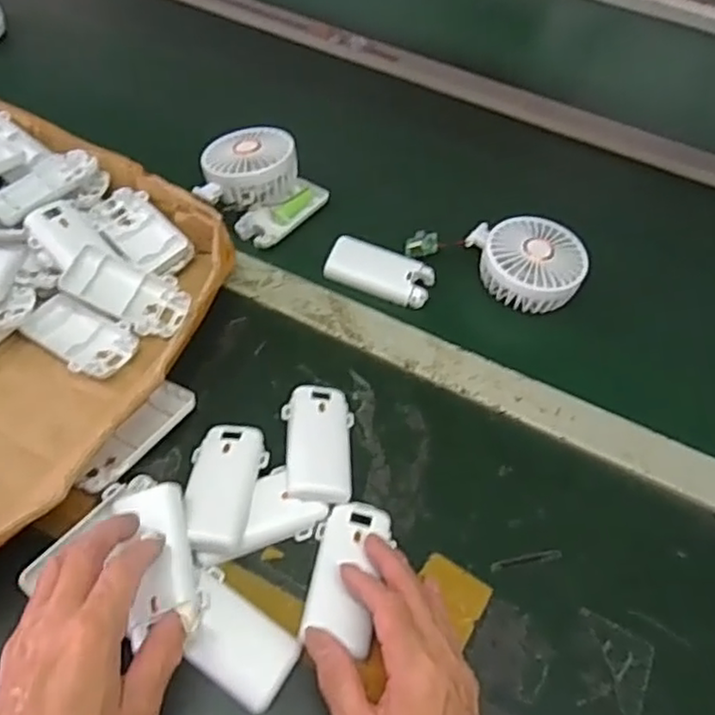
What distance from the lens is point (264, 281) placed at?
0.57 meters

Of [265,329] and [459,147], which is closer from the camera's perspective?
[265,329]

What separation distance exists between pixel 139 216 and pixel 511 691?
1.466 feet

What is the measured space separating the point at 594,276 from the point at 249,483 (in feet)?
1.52

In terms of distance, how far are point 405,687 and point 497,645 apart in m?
0.10

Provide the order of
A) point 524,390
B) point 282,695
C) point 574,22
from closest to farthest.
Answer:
point 282,695 → point 524,390 → point 574,22

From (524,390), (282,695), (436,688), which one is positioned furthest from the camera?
(524,390)

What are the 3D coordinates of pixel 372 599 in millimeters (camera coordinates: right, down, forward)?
(8, 137, 394)

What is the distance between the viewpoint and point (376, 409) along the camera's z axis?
521mm

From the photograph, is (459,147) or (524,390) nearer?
(524,390)

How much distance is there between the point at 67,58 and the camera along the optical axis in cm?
77.1

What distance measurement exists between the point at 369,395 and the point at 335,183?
1.183ft

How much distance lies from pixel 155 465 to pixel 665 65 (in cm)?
97.3

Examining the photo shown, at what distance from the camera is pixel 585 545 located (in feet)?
1.57

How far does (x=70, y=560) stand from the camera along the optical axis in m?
0.35

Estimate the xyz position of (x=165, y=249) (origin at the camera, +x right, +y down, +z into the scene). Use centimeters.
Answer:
(-15.7, -8.8, 53.3)

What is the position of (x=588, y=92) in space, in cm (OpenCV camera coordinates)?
(38.0, -43.7, 108.8)

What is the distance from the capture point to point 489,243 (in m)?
0.59

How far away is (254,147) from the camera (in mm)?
614

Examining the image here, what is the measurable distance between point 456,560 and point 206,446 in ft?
0.61

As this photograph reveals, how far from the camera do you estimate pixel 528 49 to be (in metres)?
1.08

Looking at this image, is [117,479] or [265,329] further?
[265,329]

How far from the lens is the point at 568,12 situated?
3.396 feet
